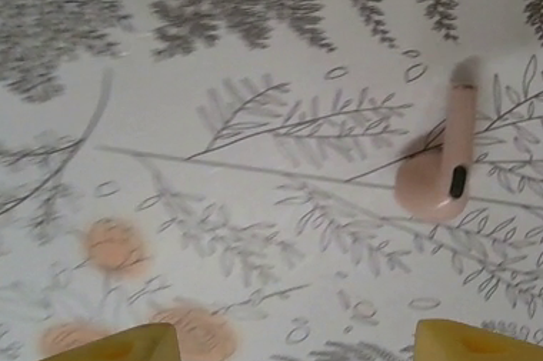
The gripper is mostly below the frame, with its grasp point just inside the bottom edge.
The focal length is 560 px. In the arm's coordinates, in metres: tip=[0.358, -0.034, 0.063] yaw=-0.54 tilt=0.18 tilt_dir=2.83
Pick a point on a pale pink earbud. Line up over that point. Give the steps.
Pale pink earbud: at (433, 180)
Where the gripper would land: (329, 183)
Gap right in the picture ~ 0.024 m
Gap up in the picture ~ 0.007 m
Picture right, in the arm's axes = (cos(yaw), sin(yaw)) = (cos(-0.54), sin(-0.54)) = (0.858, -0.514)
Picture up, in the arm's axes = (-sin(yaw), cos(yaw)) = (0.514, 0.858)
Move = gap right * picture right + gap up * picture up = 0.024 * (0.858, -0.514) + 0.007 * (0.514, 0.858) = (0.024, -0.006) m
Target = tip + move = (0.358, -0.034) + (0.024, -0.006) = (0.382, -0.040) m
Distance to move = sqrt(0.024**2 + (-0.006)**2) = 0.025 m
Lined up before moving (within 0.02 m)? 0.025 >= 0.02, so no
